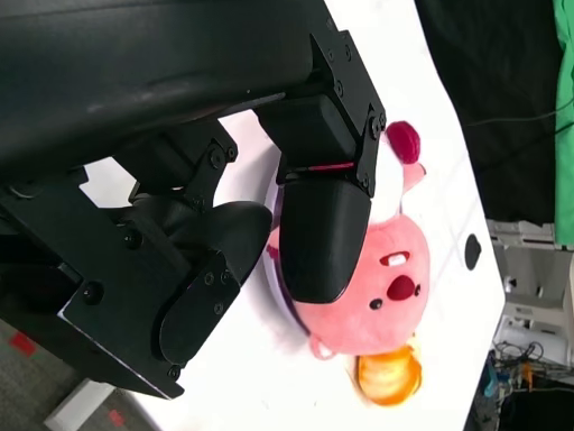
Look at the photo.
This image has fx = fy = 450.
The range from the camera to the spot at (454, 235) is 65.2 cm.
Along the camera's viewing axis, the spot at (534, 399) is 257.2 cm out.
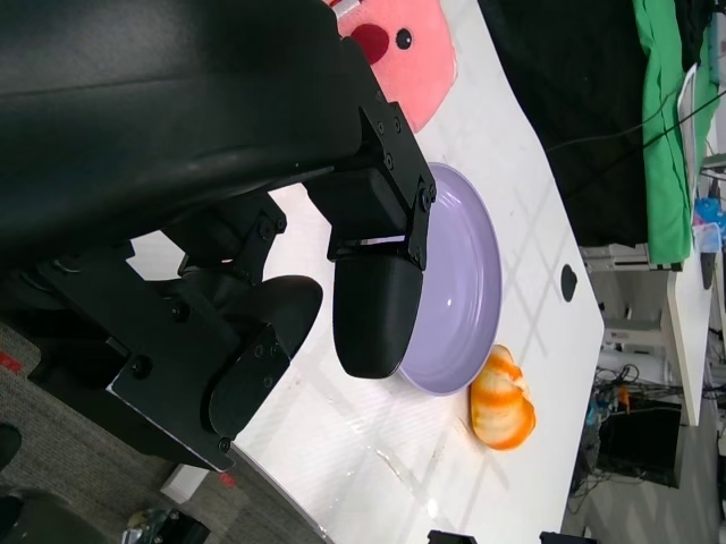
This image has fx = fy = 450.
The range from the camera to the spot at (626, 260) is 105.8 cm.
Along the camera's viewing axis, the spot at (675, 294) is 108.1 cm out.
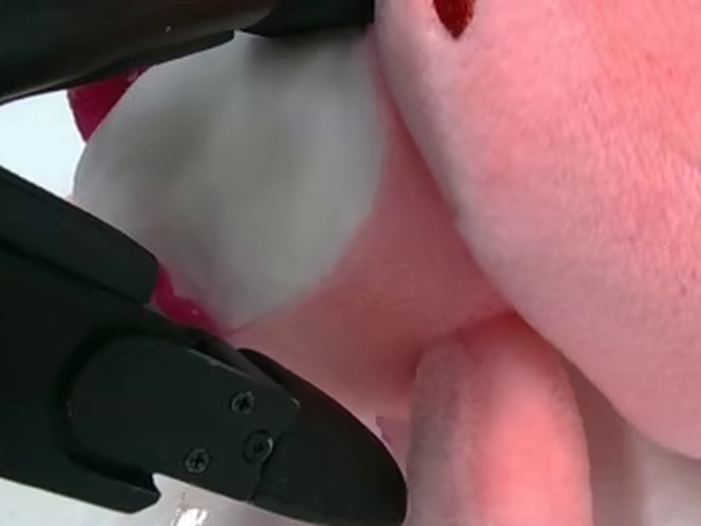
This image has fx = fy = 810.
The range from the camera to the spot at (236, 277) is 11.9 cm.
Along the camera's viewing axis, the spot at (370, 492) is 11.6 cm out.
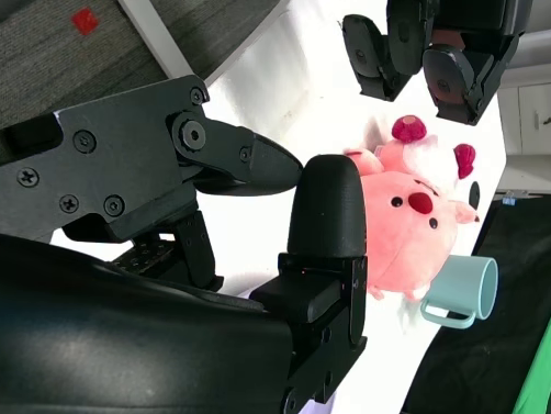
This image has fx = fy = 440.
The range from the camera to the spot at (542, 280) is 102.7 cm.
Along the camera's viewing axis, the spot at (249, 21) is 132.8 cm out.
